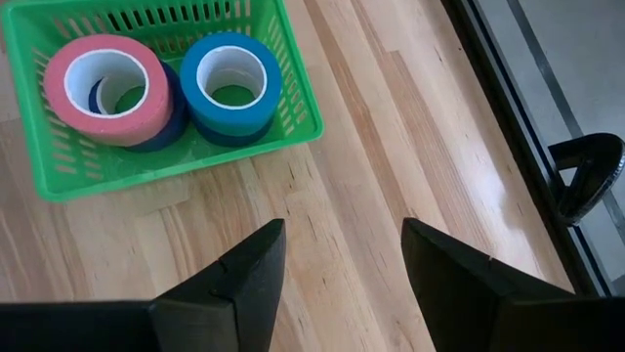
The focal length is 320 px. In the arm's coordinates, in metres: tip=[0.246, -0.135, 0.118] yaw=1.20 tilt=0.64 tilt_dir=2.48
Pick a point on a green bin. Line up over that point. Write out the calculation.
Green bin: pixel (292, 127)
Spot straight below the gripper: (295, 244)
Error right in the picture ~ -0.007 m
Error up in the picture ~ 0.080 m
Picture right, in the arm's axes = (cos(yaw), sin(yaw)) = (cos(1.20), sin(1.20)) = (0.362, 0.932)
Picture up, in the arm's axes = (-sin(yaw), cos(yaw)) = (-0.932, 0.362)
Move = error right * picture right + error up * picture up = -0.007 * (0.362, 0.932) + 0.080 * (-0.932, 0.362) = (-0.077, 0.022) m
Target = tip + move = (0.246, -0.135) + (-0.077, 0.022) = (0.169, -0.113) m
Distance to move = sqrt((-0.077)**2 + 0.022**2) = 0.080 m
Lined up already (within 0.02 m)? 0.080 >= 0.02, so no
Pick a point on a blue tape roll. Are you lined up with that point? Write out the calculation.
Blue tape roll: pixel (229, 83)
Spot straight below the gripper: (295, 244)
Error right in the picture ~ -0.053 m
Error up in the picture ~ 0.115 m
Picture right, in the arm's axes = (cos(yaw), sin(yaw)) = (cos(1.20), sin(1.20)) = (0.362, 0.932)
Picture up, in the arm's axes = (-sin(yaw), cos(yaw)) = (-0.932, 0.362)
Move = error right * picture right + error up * picture up = -0.053 * (0.362, 0.932) + 0.115 * (-0.932, 0.362) = (-0.126, -0.008) m
Target = tip + move = (0.246, -0.135) + (-0.126, -0.008) = (0.120, -0.143) m
Distance to move = sqrt((-0.126)**2 + (-0.008)**2) = 0.126 m
Lined up (within 0.02 m)? 0.126 >= 0.02, so no
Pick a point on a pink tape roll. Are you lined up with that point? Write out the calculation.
Pink tape roll: pixel (107, 88)
Spot straight below the gripper: (295, 244)
Error right in the picture ~ -0.127 m
Error up in the picture ~ 0.094 m
Picture right, in the arm's axes = (cos(yaw), sin(yaw)) = (cos(1.20), sin(1.20)) = (0.362, 0.932)
Picture up, in the arm's axes = (-sin(yaw), cos(yaw)) = (-0.932, 0.362)
Move = error right * picture right + error up * picture up = -0.127 * (0.362, 0.932) + 0.094 * (-0.932, 0.362) = (-0.134, -0.084) m
Target = tip + move = (0.246, -0.135) + (-0.134, -0.084) = (0.112, -0.219) m
Distance to move = sqrt((-0.134)**2 + (-0.084)**2) = 0.158 m
Lined up (within 0.02 m)? 0.158 >= 0.02, so no
